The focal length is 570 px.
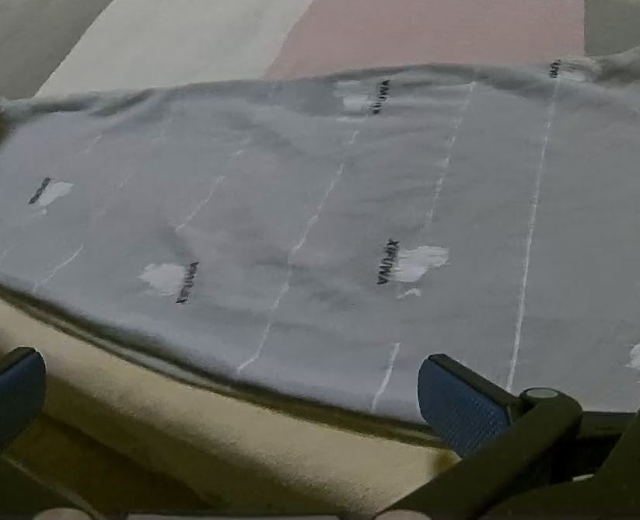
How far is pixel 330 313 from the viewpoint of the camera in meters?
0.211

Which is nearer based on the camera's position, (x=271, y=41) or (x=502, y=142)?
(x=502, y=142)

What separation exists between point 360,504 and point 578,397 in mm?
79

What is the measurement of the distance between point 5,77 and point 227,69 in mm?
199

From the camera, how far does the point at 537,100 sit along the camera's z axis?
0.803 feet

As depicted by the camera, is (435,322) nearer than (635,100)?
Yes

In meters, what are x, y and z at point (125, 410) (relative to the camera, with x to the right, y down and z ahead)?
(-0.077, 0.062, 0.220)

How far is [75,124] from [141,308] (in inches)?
5.85

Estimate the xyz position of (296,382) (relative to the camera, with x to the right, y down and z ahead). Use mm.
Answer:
(-8, 42, 199)

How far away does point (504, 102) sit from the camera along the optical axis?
0.248 m

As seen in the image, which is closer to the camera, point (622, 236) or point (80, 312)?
point (622, 236)

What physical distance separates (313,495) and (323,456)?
1.4 cm

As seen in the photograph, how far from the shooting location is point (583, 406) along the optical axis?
0.563ft

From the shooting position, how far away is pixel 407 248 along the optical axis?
21.9cm

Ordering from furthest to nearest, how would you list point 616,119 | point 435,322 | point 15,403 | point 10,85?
point 10,85 > point 616,119 > point 435,322 > point 15,403

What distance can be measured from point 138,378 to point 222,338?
4.0 centimetres

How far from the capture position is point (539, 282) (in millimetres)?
200

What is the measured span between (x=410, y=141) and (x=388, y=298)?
76 millimetres

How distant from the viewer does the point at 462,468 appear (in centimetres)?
7.1

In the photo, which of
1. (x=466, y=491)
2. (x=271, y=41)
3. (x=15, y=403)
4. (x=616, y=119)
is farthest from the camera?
(x=271, y=41)

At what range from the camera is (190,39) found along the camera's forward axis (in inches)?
13.61

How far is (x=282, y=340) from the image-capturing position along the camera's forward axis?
209 mm

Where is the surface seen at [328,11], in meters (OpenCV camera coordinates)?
(0.009, -0.152, 0.333)
